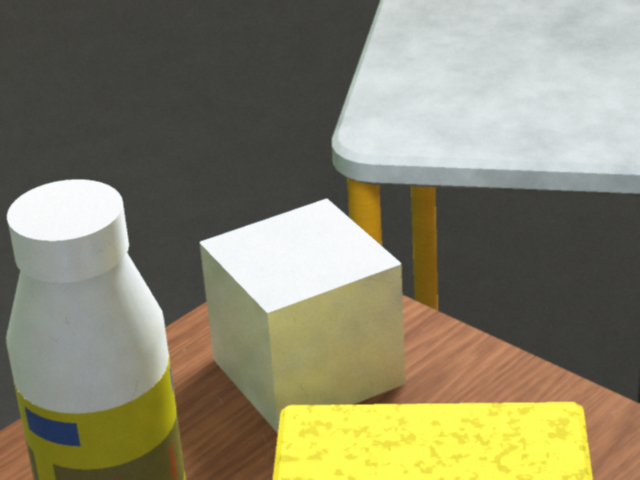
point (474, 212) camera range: 2160 millimetres
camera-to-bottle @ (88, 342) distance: 421 millimetres
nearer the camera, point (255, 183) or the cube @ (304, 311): the cube @ (304, 311)
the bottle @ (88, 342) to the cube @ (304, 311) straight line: 109 millimetres
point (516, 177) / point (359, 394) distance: 837 millimetres
